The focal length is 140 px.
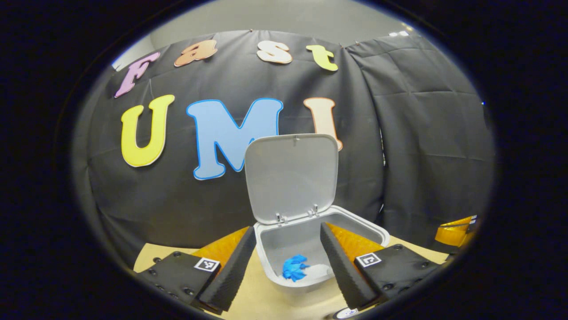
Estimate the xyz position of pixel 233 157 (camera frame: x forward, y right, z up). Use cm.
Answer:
(48.0, -17.9, 3.1)

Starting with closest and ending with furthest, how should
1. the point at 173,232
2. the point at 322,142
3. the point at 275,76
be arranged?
the point at 322,142
the point at 173,232
the point at 275,76

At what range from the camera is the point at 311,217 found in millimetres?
307

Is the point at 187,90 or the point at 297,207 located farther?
the point at 187,90

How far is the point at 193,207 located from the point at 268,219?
33.7 centimetres

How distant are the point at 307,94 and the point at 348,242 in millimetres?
672

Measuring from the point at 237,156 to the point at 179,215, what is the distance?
1.177 ft

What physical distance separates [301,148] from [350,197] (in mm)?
535

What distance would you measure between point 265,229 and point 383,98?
2.693 ft

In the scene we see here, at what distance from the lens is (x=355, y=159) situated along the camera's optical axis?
0.642 metres

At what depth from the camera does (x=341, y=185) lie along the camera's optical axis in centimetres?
64.2

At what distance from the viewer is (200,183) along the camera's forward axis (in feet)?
1.429

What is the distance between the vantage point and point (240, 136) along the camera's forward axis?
488 mm

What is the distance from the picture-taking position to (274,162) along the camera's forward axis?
265 millimetres

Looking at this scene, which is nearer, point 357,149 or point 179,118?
point 179,118

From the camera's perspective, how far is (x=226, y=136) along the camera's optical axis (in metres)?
0.469

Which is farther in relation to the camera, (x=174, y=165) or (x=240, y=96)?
(x=240, y=96)

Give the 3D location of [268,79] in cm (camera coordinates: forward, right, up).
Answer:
(52.6, -6.6, 43.3)

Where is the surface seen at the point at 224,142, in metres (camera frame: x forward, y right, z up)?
(0.468, -0.211, 0.088)

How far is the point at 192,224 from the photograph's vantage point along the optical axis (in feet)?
1.389

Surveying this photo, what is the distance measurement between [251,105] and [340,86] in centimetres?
51.6

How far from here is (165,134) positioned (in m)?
0.386

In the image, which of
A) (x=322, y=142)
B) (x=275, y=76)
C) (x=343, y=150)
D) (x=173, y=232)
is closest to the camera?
(x=322, y=142)
